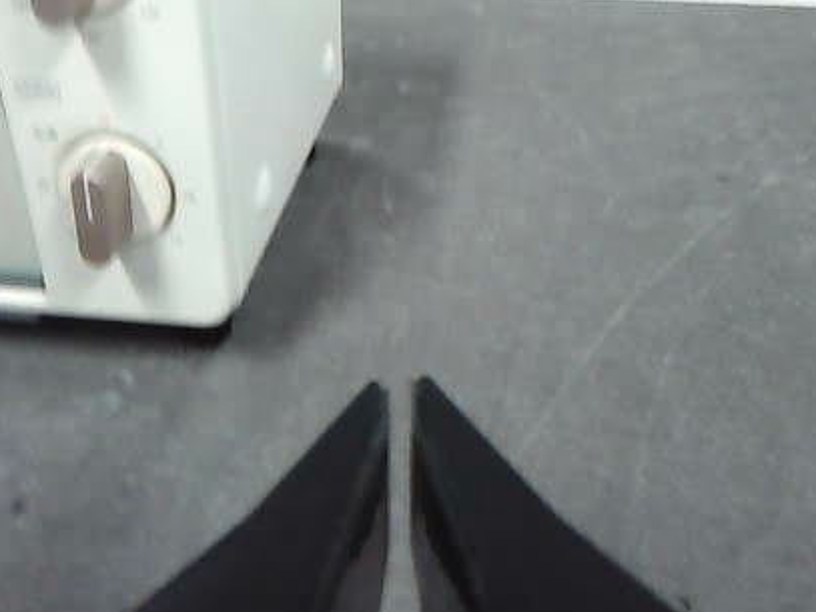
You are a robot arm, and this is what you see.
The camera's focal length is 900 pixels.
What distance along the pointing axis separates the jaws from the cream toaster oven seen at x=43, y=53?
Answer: 151 millimetres
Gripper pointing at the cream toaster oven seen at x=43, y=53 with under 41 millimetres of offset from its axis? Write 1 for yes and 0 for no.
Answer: 0
